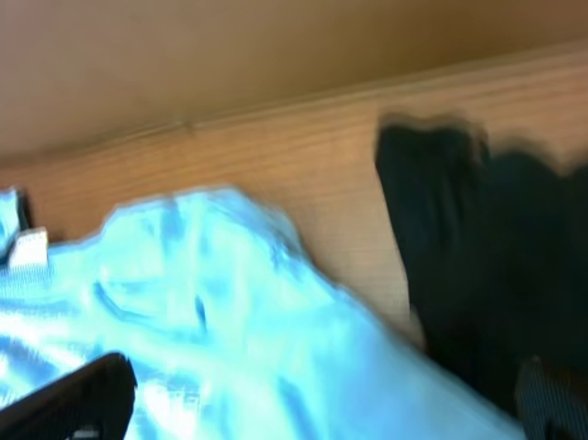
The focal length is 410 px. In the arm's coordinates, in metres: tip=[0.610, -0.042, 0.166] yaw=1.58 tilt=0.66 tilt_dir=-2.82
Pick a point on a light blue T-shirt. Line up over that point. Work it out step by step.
Light blue T-shirt: at (276, 373)
Where the gripper would land: (383, 335)
Error right in the image ≈ -0.068 m
Error up in the image ≈ -0.025 m
Image right, in the arm's axes = (cos(yaw), sin(yaw)) = (cos(1.58), sin(1.58)) = (-0.009, 1.000)
Image up, in the arm's axes = (-sin(yaw), cos(yaw)) = (-1.000, -0.009)
Move = error right × image right + error up × image up = -0.068 × (-0.009, 1.000) + (-0.025) × (-1.000, -0.009) = (0.026, -0.068) m
Target = tip + move = (0.610, -0.042) + (0.026, -0.068) = (0.636, -0.110) m
Length of the move = √(0.026² + (-0.068)²) = 0.073 m
Lined up to begin with (within 0.02 m)? 0.073 ≥ 0.02, so no
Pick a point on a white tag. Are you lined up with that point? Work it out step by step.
White tag: at (29, 252)
Where the gripper would land: (383, 335)
Error right in the image ≈ -0.276 m
Error up in the image ≈ 0.054 m
Image right, in the arm's axes = (cos(yaw), sin(yaw)) = (cos(1.58), sin(1.58)) = (-0.009, 1.000)
Image up, in the arm's axes = (-sin(yaw), cos(yaw)) = (-1.000, -0.009)
Move = error right × image right + error up × image up = -0.276 × (-0.009, 1.000) + 0.054 × (-1.000, -0.009) = (-0.052, -0.276) m
Target = tip + move = (0.610, -0.042) + (-0.052, -0.276) = (0.558, -0.318) m
Length of the move = √((-0.052)² + (-0.276)²) = 0.281 m
Lined up (within 0.02 m)? 0.281 ≥ 0.02, so no
